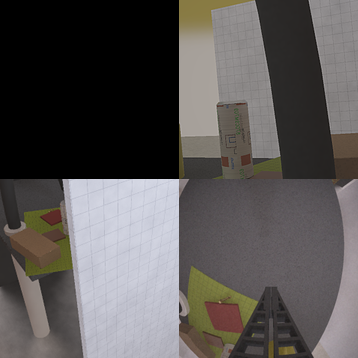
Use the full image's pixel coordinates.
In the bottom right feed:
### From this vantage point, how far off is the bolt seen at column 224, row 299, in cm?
17.9 centimeters, roughly.

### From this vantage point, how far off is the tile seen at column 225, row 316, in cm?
18.5 centimeters, roughly.

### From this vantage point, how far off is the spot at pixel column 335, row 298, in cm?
20.8 centimeters, roughly.

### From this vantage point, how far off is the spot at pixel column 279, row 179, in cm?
15.5 centimeters, roughly.

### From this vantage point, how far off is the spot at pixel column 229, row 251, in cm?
17.5 centimeters, roughly.

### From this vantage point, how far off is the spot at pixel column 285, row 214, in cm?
17.1 centimeters, roughly.

